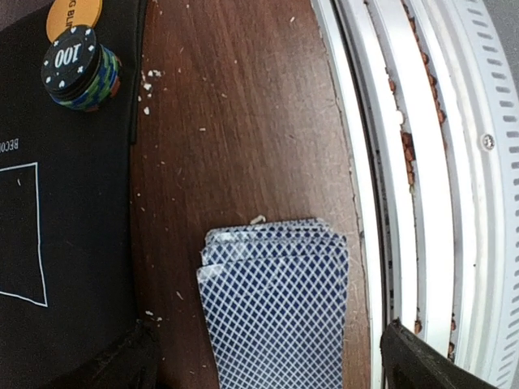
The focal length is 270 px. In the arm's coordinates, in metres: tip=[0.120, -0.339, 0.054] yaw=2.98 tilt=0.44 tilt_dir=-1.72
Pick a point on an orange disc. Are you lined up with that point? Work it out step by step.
Orange disc: pixel (67, 14)
Spot straight below the gripper: (270, 327)
Offset right in the image ≈ -0.136 m
Offset up in the image ≈ 0.181 m
Image right, in the arm's axes = (cos(yaw), sin(yaw)) = (cos(2.98), sin(2.98)) = (-0.987, 0.161)
Image up, in the arm's axes = (-sin(yaw), cos(yaw)) = (-0.161, -0.987)
Move = offset right * image right + offset up * image up = -0.136 * (-0.987, 0.161) + 0.181 * (-0.161, -0.987) = (0.105, -0.201) m
New position = tip + move = (0.120, -0.339) + (0.105, -0.201) = (0.225, -0.540) m
Length of the move = sqrt(0.105^2 + (-0.201)^2) = 0.227 m
Lined up (within 0.02 m)? 0.227 >= 0.02, so no
